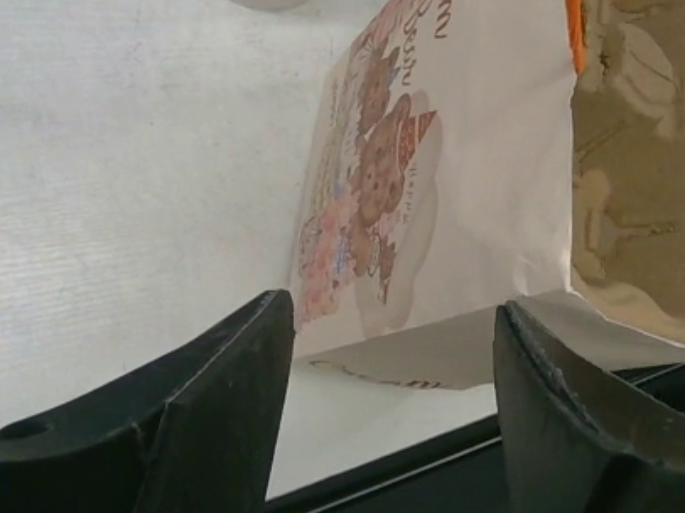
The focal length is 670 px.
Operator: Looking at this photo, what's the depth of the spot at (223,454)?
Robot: The spot at (223,454) sits about 10.3 cm away.
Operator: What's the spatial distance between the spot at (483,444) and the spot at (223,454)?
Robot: Roughly 41.1 cm.
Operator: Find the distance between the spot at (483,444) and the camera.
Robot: Close to 48.1 cm.
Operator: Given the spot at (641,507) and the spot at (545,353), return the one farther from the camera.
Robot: The spot at (545,353).
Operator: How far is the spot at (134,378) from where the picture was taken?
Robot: The camera is 9.9 cm from the spot at (134,378).
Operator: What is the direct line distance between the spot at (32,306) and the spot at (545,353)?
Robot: They're about 34.8 cm apart.
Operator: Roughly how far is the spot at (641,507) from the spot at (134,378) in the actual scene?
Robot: Best guess: 7.2 cm.
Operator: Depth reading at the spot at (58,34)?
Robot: It's about 41.3 cm away.
